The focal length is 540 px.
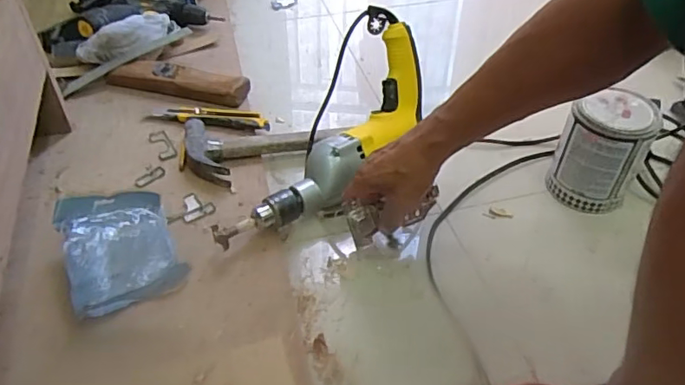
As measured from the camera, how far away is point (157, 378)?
49.2 centimetres

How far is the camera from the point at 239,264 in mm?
637

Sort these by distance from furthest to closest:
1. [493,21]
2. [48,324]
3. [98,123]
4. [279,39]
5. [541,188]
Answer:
[493,21], [279,39], [98,123], [541,188], [48,324]

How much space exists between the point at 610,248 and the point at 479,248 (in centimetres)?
16.5

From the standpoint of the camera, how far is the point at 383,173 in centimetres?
56.1

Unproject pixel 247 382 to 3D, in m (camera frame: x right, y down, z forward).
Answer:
(-0.085, 0.171, 0.488)

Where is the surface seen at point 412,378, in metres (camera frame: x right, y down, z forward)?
(0.070, 0.186, 0.545)

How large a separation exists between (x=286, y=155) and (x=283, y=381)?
1.208 ft

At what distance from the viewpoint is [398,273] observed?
2.098 feet

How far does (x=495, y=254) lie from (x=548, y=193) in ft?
0.463

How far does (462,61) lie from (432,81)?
0.752 feet

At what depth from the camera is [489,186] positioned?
0.739 m

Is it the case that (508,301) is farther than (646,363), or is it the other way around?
(508,301)

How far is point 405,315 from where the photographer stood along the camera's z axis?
0.601 meters

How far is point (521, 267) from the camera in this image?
0.639 metres

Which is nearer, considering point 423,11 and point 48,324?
point 48,324

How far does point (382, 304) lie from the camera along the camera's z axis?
611mm

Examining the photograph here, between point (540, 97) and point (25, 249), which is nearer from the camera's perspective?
point (540, 97)

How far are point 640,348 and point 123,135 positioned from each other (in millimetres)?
711

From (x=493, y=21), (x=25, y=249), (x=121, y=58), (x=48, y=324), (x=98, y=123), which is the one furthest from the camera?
(x=493, y=21)

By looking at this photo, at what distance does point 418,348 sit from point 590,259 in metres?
0.252

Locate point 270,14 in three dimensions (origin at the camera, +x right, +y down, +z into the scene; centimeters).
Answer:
(-14.8, -36.4, 111.1)

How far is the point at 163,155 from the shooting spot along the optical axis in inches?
30.57
